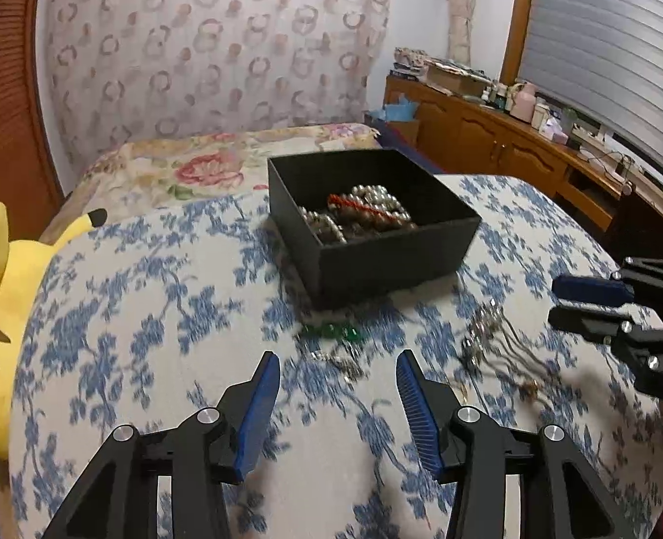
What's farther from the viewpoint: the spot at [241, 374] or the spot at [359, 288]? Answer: The spot at [359, 288], I'd say.
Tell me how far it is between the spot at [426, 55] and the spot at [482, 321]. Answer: It's about 95 inches.
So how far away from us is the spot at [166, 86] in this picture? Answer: I'd estimate 56 inches.
